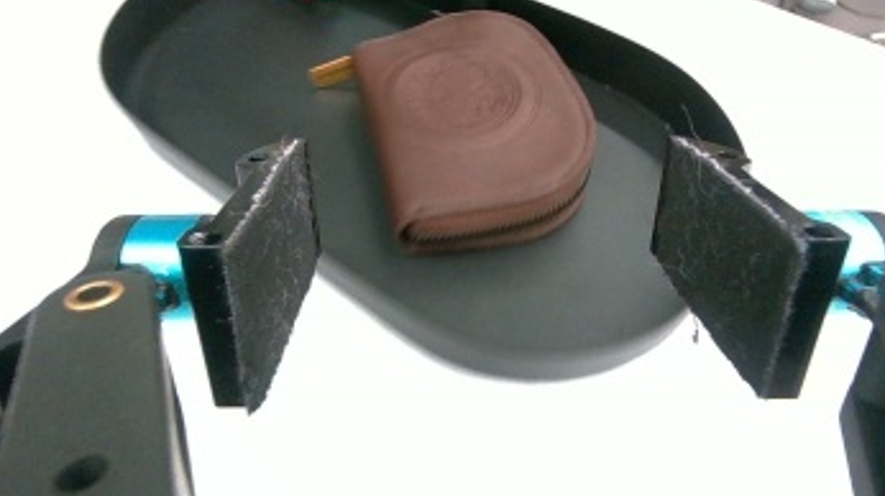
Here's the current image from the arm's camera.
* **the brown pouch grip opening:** 0.082 meters
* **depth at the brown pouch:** 0.212 meters
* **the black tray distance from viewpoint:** 0.197 meters
